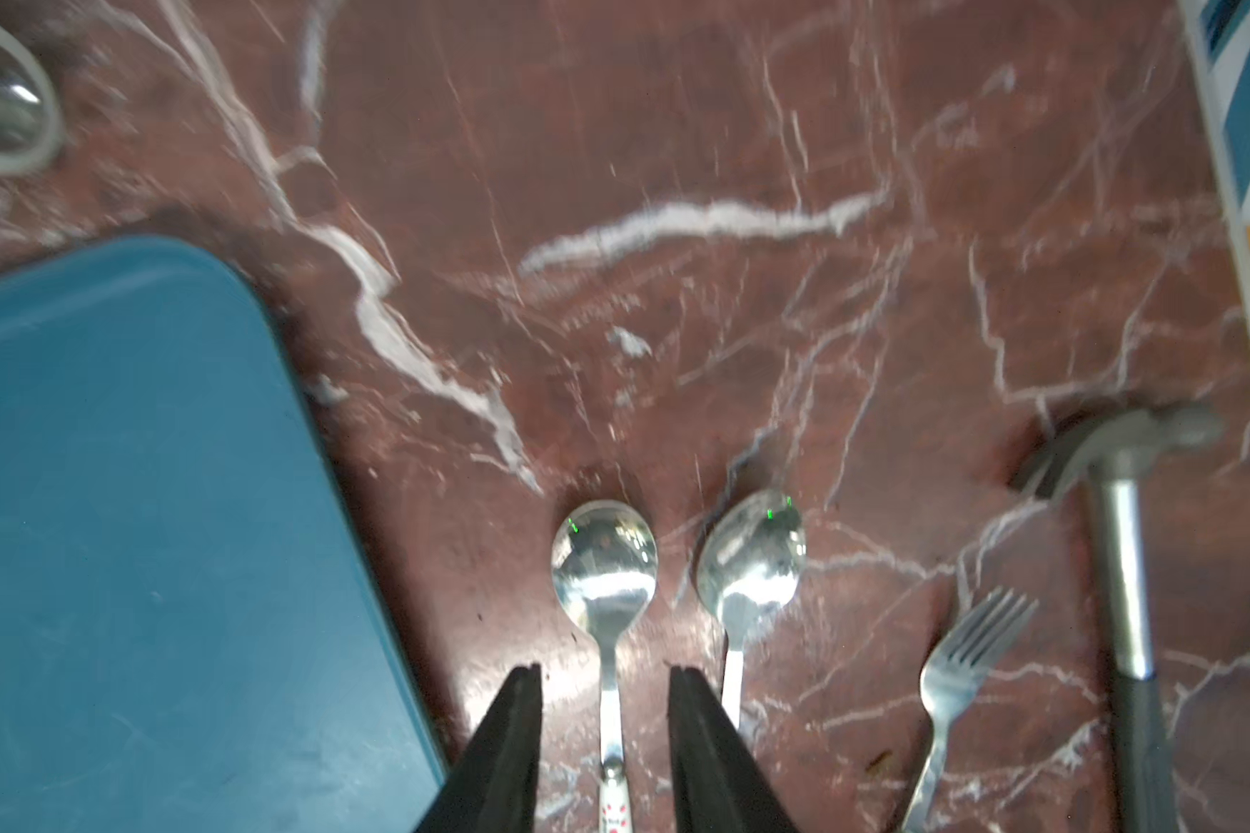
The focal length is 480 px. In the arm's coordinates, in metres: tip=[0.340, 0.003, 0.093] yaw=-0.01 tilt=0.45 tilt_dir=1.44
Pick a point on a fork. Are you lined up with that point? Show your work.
Fork: pixel (967, 652)
Spot straight below the gripper: (595, 586)
Offset right in the image ≈ 0.143 m
Offset up in the image ≈ -0.034 m
Image right, in the arm's axes = (cos(yaw), sin(yaw)) = (cos(-0.01), sin(-0.01)) = (1.000, -0.010)
Image up, in the arm's axes = (-sin(yaw), cos(yaw)) = (0.010, 1.000)
Move = offset right · image right + offset up · image up = 0.143 · (1.000, -0.010) + (-0.034) · (0.010, 1.000) = (0.143, -0.035) m
New position = tip + move = (0.340, 0.003) + (0.143, -0.035) = (0.483, -0.032) m
Length of the move = √(0.143² + (-0.035)²) = 0.147 m
Lined up (within 0.02 m)? 0.147 ≥ 0.02, so no
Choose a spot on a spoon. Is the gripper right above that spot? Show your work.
Spoon: pixel (749, 572)
Spot straight below the gripper: (595, 586)
Offset right in the image ≈ 0.052 m
Offset up in the image ≈ 0.002 m
Image right, in the arm's axes = (cos(yaw), sin(yaw)) = (cos(-0.01), sin(-0.01)) = (1.000, -0.010)
Image up, in the arm's axes = (-sin(yaw), cos(yaw)) = (0.010, 1.000)
Move = offset right · image right + offset up · image up = 0.052 · (1.000, -0.010) + 0.002 · (0.010, 1.000) = (0.052, 0.001) m
New position = tip + move = (0.340, 0.003) + (0.052, 0.001) = (0.392, 0.004) m
Length of the move = √(0.052² + 0.001²) = 0.052 m
Lined up (within 0.02 m)? 0.052 ≥ 0.02, so no
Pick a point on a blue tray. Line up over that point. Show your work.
Blue tray: pixel (173, 697)
Spot straight below the gripper: (595, 586)
Offset right in the image ≈ -0.144 m
Offset up in the image ≈ -0.040 m
Image right, in the arm's axes = (cos(yaw), sin(yaw)) = (cos(-0.01), sin(-0.01)) = (1.000, -0.010)
Image up, in the arm's axes = (-sin(yaw), cos(yaw)) = (0.010, 1.000)
Move = offset right · image right + offset up · image up = -0.144 · (1.000, -0.010) + (-0.040) · (0.010, 1.000) = (-0.144, -0.039) m
New position = tip + move = (0.340, 0.003) + (-0.144, -0.039) = (0.196, -0.036) m
Length of the move = √((-0.144)² + (-0.039)²) = 0.149 m
Lined up before the move (within 0.02 m)? 0.149 ≥ 0.02, so no
